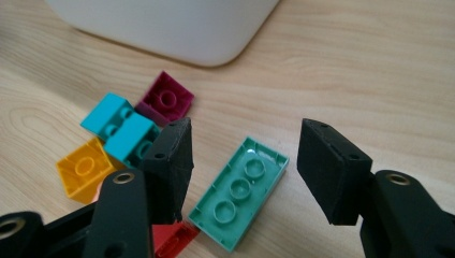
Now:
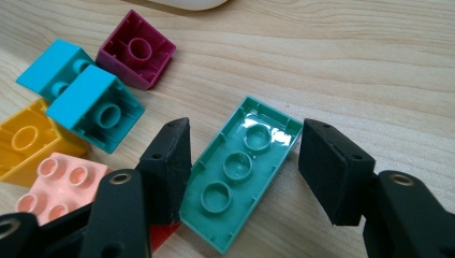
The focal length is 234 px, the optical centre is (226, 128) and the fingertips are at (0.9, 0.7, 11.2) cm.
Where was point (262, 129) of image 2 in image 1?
[258, 162]
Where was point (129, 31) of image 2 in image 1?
[160, 86]
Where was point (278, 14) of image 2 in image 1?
[273, 69]
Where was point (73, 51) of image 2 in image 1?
[120, 102]
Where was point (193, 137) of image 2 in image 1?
[207, 166]
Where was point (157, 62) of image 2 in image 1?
[179, 107]
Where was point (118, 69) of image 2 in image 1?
[152, 114]
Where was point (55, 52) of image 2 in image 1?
[107, 103]
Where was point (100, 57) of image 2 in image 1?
[140, 106]
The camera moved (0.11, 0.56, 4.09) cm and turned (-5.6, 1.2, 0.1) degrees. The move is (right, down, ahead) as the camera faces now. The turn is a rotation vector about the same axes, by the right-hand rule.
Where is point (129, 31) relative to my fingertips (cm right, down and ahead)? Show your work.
Same point in image 1: (160, 86)
Lens distortion: small
Corrected for the turn = (160, 86) rotated by (5.6, -1.2, -0.1) degrees = (153, 62)
Shift in y = 62 - 31 = 31 px
Pixels from centre = 62 - 128 = -66 px
Depth = (focal length * move down - pixels from centre * move ahead) / shift = (234 * 0.56 - (-66) * 4.09) / 31 = (131.04 - (-269.94)) / 31 = 400.98 / 31 = 12.9 cm
Right of the camera = (x - centre x) * depth / focal length = (129 - 226) * 12.9 / 234 = -5.3 cm
Down from the camera = (y - centre y) * depth / focal length = (31 - 128) * 12.9 / 234 = -5.3 cm
From the fingertips = (right, down, depth) - fingertips = (-5.3, -5.3, 12.9) - (0.9, 0.7, 11.2) = (-6.2, -6.0, 1.7) cm
Is that point where the fingertips would close? no
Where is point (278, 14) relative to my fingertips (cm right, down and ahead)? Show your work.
Same point in image 1: (273, 69)
Lens distortion: small
Corrected for the turn = (273, 69) rotated by (5.6, -1.2, -0.1) degrees = (269, 44)
Shift in y = 44 - 14 = 30 px
Pixels from centre = 44 - 128 = -84 px
Depth = (focal length * move down - pixels from centre * move ahead) / shift = (234 * 0.56 - (-84) * 4.09) / 30 = (131.04 - (-343.56)) / 30 = 474.6 / 30 = 15.8 cm
Right of the camera = (x - centre x) * depth / focal length = (278 - 226) * 15.8 / 234 = 3.5 cm
Down from the camera = (y - centre y) * depth / focal length = (14 - 128) * 15.8 / 234 = -7.7 cm
From the fingertips = (right, down, depth) - fingertips = (3.5, -7.7, 15.8) - (0.9, 0.7, 11.2) = (2.6, -8.4, 4.6) cm
Is that point where the fingertips would close? no
